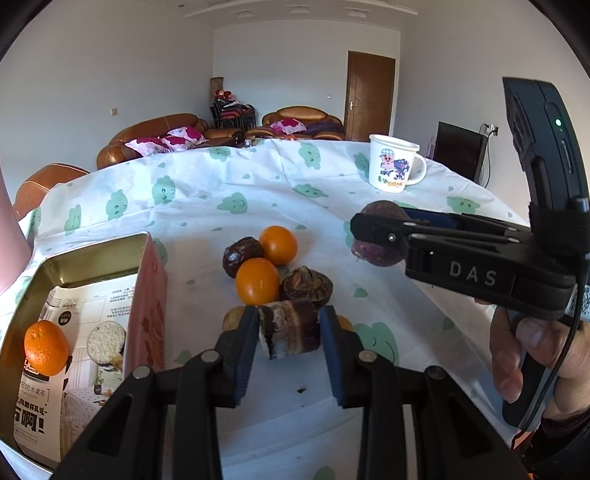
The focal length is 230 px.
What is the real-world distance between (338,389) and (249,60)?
4.86 meters

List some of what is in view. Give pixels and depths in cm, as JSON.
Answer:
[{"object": "pink tin", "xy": [145, 298], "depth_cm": 12.9}, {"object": "brown-and-white cut fruit chunk", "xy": [288, 328], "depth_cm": 11.2}, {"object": "brown shelled fruit", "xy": [307, 288], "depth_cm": 16.8}, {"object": "dark round fruit", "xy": [239, 257], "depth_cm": 18.2}, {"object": "small yellow-brown fruit", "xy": [232, 318], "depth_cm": 13.5}]

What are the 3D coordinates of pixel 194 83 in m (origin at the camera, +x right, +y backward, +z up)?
(-1.724, -3.114, 2.766)

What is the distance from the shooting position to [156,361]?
11.2cm

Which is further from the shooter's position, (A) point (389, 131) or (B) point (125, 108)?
(A) point (389, 131)

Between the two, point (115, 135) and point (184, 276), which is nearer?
point (184, 276)

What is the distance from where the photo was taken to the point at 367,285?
0.20 meters

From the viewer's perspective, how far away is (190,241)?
0.24 metres

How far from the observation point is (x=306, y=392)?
11.9 centimetres

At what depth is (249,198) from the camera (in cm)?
34.0

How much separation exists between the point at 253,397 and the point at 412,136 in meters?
3.98

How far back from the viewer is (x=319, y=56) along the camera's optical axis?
3.23m

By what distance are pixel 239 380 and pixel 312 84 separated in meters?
4.53

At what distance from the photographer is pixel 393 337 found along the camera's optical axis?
0.15 meters

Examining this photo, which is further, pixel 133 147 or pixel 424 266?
pixel 133 147

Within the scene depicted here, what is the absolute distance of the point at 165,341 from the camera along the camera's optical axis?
0.459 feet

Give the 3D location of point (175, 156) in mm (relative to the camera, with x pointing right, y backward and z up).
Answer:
(-215, -363, 155)

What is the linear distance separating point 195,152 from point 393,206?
14.16 inches
